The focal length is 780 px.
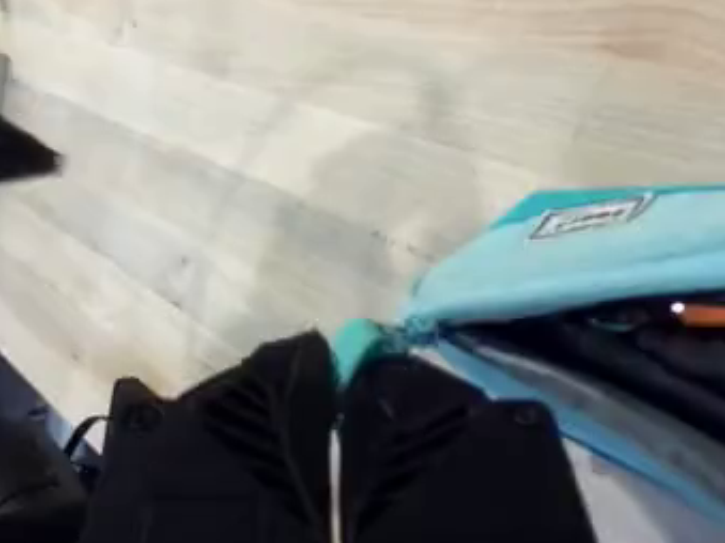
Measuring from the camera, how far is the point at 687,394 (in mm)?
212

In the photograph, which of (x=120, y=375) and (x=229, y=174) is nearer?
(x=229, y=174)

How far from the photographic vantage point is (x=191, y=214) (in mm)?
456

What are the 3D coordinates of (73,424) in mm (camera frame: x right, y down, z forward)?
(-208, 110, 552)

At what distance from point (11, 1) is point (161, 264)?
0.995ft

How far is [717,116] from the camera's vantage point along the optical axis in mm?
258

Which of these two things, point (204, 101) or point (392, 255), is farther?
point (204, 101)

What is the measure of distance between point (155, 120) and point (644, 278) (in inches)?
14.18

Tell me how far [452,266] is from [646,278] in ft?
0.187

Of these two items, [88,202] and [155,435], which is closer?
[155,435]

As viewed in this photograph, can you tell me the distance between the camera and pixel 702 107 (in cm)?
26.2

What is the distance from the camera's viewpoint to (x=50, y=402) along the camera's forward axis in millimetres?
578

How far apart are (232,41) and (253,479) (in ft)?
1.095

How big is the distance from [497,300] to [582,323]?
0.117 ft

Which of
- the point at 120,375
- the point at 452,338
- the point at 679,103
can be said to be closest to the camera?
the point at 452,338

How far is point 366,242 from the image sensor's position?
361 millimetres

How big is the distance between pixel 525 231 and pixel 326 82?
179mm

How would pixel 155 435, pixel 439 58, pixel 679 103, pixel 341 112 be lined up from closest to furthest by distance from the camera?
pixel 155 435
pixel 679 103
pixel 439 58
pixel 341 112

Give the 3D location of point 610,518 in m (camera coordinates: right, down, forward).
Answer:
(0.088, 0.088, 0.280)

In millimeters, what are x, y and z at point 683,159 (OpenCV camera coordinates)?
(106, -37, 265)

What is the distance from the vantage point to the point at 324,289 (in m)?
0.379

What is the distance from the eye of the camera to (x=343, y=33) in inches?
14.66

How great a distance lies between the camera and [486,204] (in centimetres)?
31.8
